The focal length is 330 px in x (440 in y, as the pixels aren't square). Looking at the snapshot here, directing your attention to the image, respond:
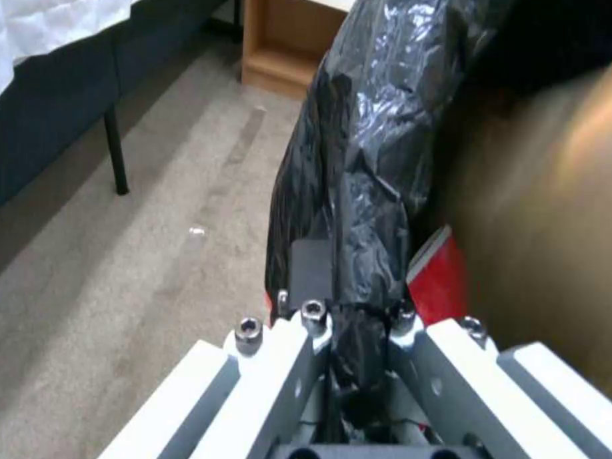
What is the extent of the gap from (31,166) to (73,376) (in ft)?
0.803

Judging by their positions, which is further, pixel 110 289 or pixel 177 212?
pixel 177 212

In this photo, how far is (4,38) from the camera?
344 mm

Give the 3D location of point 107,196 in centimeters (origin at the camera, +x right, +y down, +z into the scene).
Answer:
(-45.7, -5.8, 74.2)

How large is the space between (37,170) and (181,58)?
884mm

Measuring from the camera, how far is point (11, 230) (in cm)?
63.2

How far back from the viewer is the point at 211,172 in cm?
87.8

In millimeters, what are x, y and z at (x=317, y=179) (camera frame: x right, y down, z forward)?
(5, -15, 132)

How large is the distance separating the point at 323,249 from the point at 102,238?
27.44 inches

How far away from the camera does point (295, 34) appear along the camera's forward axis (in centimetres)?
140.3

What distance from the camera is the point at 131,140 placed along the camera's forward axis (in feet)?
2.903

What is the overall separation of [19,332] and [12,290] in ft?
0.252

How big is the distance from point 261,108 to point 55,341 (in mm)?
810

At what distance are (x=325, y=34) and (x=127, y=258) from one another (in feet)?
3.502

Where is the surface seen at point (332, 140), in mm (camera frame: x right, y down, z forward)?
(9, -24, 117)

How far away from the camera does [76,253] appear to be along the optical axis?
632mm

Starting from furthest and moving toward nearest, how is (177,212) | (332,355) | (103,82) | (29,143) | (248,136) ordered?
(248,136), (177,212), (103,82), (29,143), (332,355)

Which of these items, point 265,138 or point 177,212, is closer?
point 177,212

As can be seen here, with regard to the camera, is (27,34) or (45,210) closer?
(27,34)

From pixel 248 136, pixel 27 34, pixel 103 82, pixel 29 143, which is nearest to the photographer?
pixel 27 34

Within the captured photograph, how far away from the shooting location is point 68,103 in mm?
510

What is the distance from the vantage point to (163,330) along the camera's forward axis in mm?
578

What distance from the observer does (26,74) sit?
42.2 centimetres
